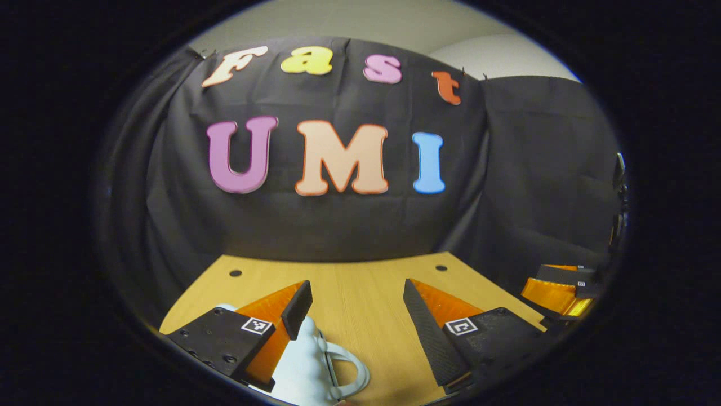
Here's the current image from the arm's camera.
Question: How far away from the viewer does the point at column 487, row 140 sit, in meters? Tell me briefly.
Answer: 0.785 m from the camera.

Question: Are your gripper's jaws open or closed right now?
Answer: They are open.

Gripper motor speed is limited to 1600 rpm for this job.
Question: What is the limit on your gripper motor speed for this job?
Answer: The gripper motor speed is limited to 1600 rpm.

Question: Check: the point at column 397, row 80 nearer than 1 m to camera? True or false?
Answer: true

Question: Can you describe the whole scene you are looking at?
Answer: I see a light wooden table with black cloth hung behind it, and colourful letters on the cloth spell 'Fast UMI'. My black and orange gripper fingers reach in from the bottom, with a pale blue, bumpy object with a loop handle near the left one. Part of another orange and black device shows at the right.

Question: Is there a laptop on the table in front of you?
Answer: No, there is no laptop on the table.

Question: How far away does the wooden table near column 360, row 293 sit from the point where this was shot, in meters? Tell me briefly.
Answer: Close to 0.500 m.

